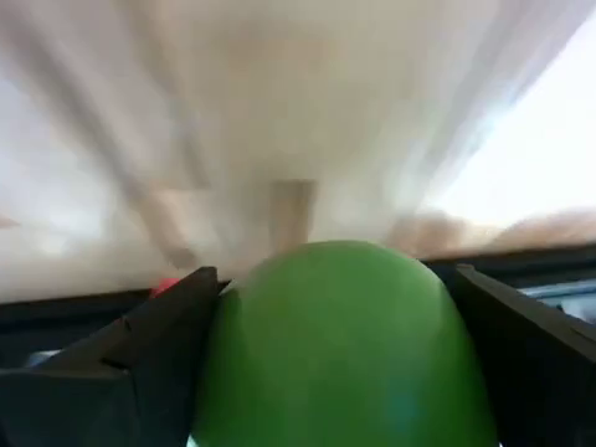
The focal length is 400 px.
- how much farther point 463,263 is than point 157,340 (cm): 14
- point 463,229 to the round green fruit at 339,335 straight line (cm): 12
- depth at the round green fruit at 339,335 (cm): 8
